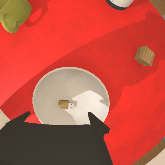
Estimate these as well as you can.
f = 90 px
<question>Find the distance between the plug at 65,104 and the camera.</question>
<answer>approx. 17.0 centimetres</answer>
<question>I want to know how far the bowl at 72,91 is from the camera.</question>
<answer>approx. 17.4 centimetres</answer>
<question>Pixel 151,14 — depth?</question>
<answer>approx. 14.7 centimetres</answer>
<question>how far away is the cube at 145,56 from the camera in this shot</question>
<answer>approx. 14.0 centimetres</answer>
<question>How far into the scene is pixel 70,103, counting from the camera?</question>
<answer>approx. 17.2 centimetres</answer>
